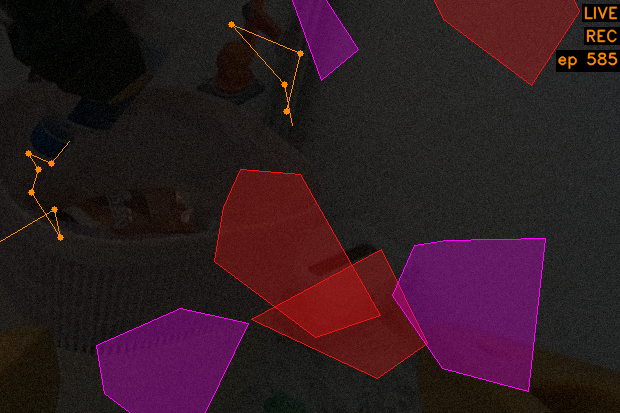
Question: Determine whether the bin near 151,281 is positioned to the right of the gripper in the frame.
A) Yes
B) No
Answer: B

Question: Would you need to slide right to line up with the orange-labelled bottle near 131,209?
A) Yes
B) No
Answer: B

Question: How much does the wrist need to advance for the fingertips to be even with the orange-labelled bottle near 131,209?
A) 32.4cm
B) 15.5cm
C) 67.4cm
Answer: A

